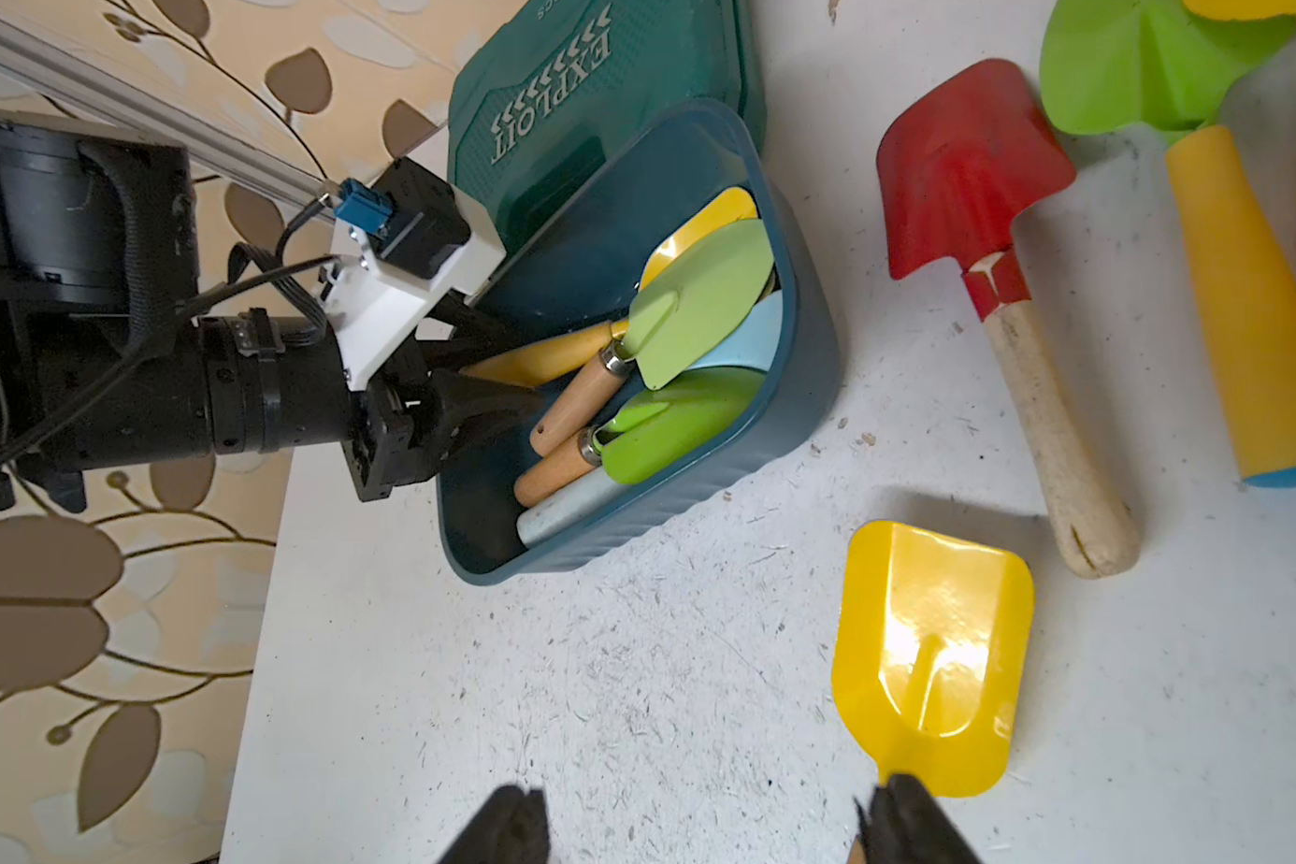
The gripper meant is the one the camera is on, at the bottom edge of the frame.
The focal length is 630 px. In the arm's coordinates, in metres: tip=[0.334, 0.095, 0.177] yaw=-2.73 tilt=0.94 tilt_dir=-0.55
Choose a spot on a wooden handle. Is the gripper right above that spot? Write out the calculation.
Wooden handle: pixel (1098, 532)
Going straight down, the gripper lands at: (974, 726)
Offset right in the image ≈ 0.044 m
Offset up in the image ≈ 0.057 m
Image right, in the arm's axes = (cos(yaw), sin(yaw)) = (cos(-2.73), sin(-2.73)) = (-0.916, -0.400)
Image up, in the arm's axes = (-sin(yaw), cos(yaw)) = (0.400, -0.916)
Move = offset right × image right + offset up × image up = 0.044 × (-0.916, -0.400) + 0.057 × (0.400, -0.916) = (-0.018, -0.070) m
New position = tip + move = (0.334, 0.095) + (-0.018, -0.070) = (0.316, 0.025) m
Length of the move = √((-0.018)² + (-0.070)²) = 0.072 m
Lined up (within 0.02 m)? 0.072 ≥ 0.02, so no
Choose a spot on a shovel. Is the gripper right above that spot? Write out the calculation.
Shovel: pixel (972, 158)
Going straight down, the gripper lands at: (974, 726)
Offset right in the image ≈ 0.022 m
Offset up in the image ≈ 0.189 m
Image right, in the arm's axes = (cos(yaw), sin(yaw)) = (cos(-2.73), sin(-2.73)) = (-0.916, -0.400)
Image up, in the arm's axes = (-sin(yaw), cos(yaw)) = (0.400, -0.916)
Move = offset right × image right + offset up × image up = 0.022 × (-0.916, -0.400) + 0.189 × (0.400, -0.916) = (0.055, -0.182) m
New position = tip + move = (0.334, 0.095) + (0.055, -0.182) = (0.389, -0.087) m
Length of the move = √(0.055² + (-0.182)²) = 0.190 m
Lined up (within 0.02 m)? 0.190 ≥ 0.02, so no
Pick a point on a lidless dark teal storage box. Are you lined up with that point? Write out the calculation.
Lidless dark teal storage box: pixel (568, 282)
Going straight down, the gripper lands at: (974, 726)
Offset right in the image ≈ -0.189 m
Offset up in the image ≈ 0.209 m
Image right, in the arm's axes = (cos(yaw), sin(yaw)) = (cos(-2.73), sin(-2.73)) = (-0.916, -0.400)
Image up, in the arm's axes = (-sin(yaw), cos(yaw)) = (0.400, -0.916)
Move = offset right × image right + offset up × image up = -0.189 × (-0.916, -0.400) + 0.209 × (0.400, -0.916) = (0.257, -0.116) m
New position = tip + move = (0.334, 0.095) + (0.257, -0.116) = (0.591, -0.021) m
Length of the move = √(0.257² + (-0.116)²) = 0.282 m
Lined up (within 0.02 m)? 0.282 ≥ 0.02, so no
